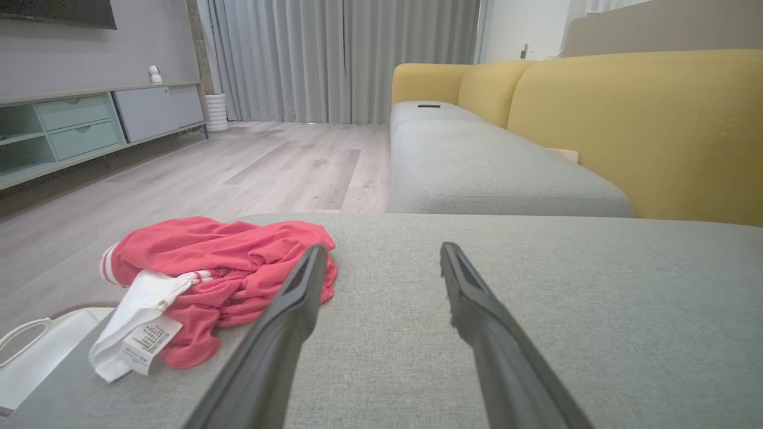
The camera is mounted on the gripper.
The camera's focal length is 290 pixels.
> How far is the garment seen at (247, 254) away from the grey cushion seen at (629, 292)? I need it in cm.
39.9 cm
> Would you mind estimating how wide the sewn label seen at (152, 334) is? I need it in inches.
1.0 in
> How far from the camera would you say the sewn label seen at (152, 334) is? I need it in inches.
8.7 in
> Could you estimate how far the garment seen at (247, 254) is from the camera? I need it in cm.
29.7 cm
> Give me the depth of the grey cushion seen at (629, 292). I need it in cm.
29.6 cm
